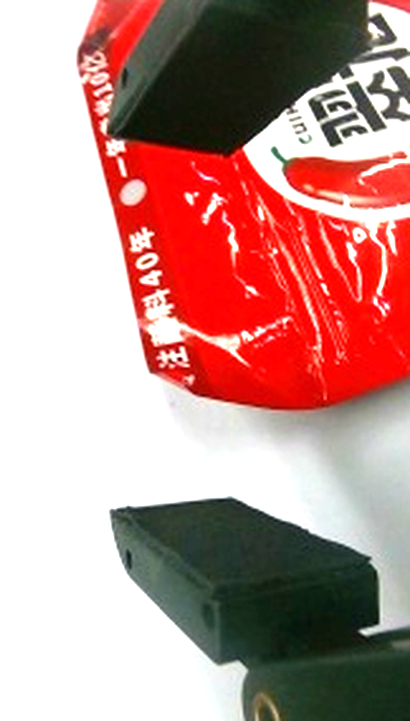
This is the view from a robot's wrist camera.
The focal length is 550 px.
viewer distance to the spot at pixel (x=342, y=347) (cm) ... 12.3
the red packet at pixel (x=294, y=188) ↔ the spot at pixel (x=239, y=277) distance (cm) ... 2.8
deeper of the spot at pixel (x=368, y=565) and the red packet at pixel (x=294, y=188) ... red packet at pixel (x=294, y=188)
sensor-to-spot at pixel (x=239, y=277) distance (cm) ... 13.6
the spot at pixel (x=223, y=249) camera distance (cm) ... 14.0
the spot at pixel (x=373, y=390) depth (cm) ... 12.8
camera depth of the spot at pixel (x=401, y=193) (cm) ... 13.0
